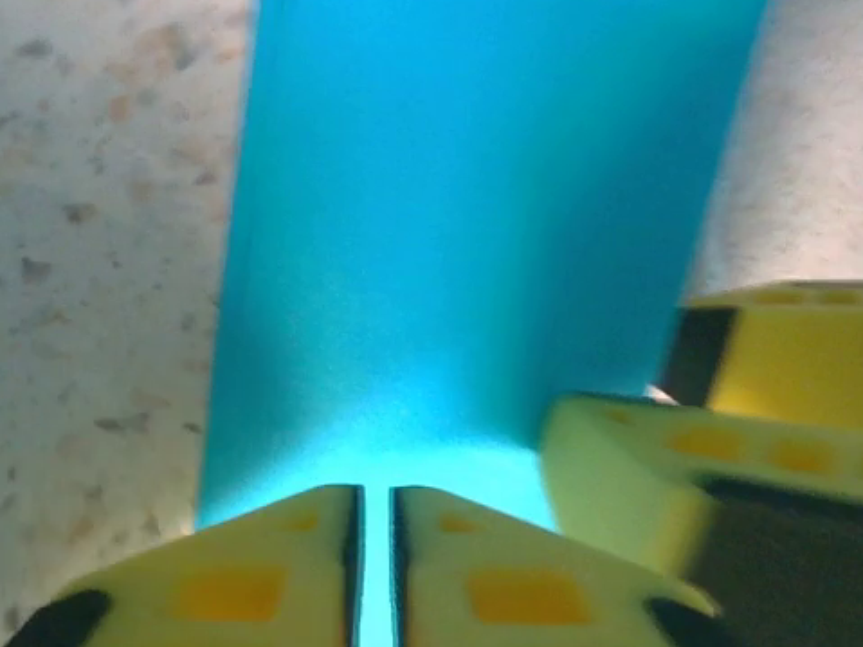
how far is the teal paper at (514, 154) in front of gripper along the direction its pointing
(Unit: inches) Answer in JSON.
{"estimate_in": 1.5}
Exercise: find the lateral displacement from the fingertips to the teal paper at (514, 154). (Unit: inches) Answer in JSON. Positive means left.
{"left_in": -0.8}
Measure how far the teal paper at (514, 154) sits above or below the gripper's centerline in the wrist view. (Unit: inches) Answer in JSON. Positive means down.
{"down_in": -1.5}
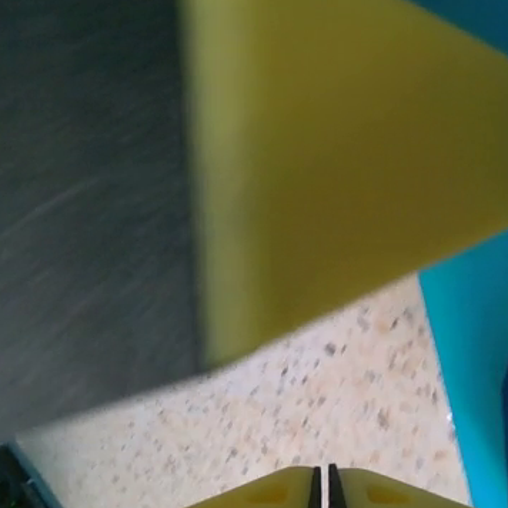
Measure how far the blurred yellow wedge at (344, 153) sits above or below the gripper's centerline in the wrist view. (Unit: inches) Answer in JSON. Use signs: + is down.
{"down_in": -2.4}
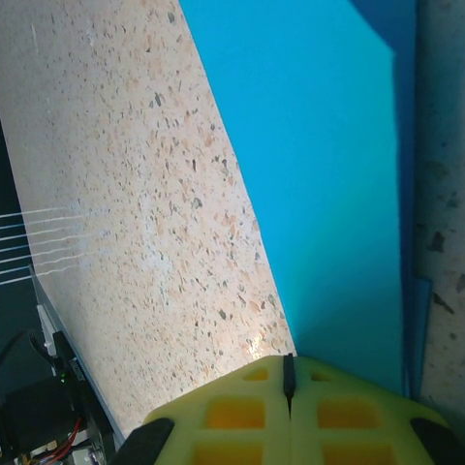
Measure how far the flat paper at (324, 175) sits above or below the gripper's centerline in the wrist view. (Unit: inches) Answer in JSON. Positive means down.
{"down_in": -2.0}
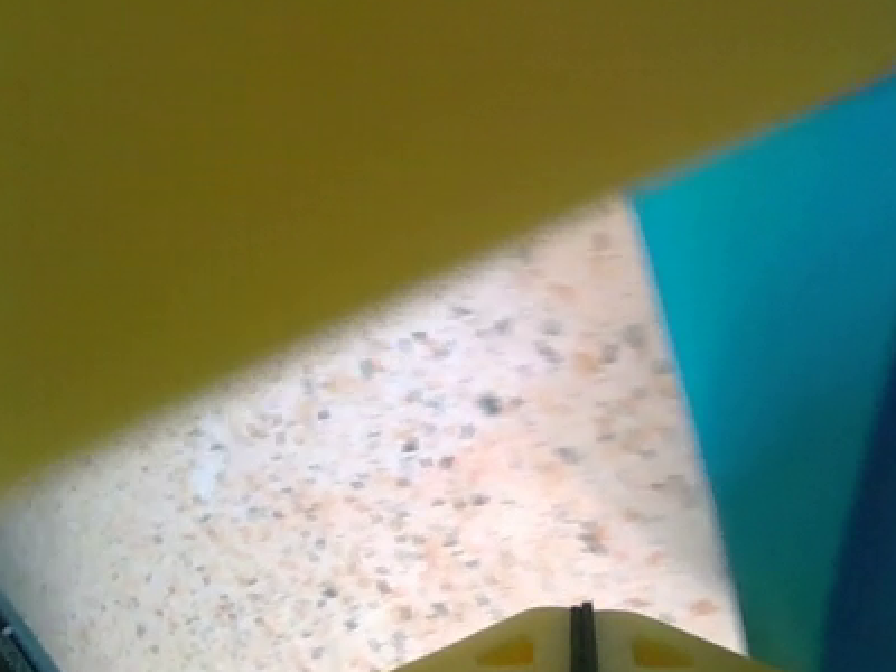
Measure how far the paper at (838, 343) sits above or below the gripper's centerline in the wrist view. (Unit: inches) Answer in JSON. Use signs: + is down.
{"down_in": -1.3}
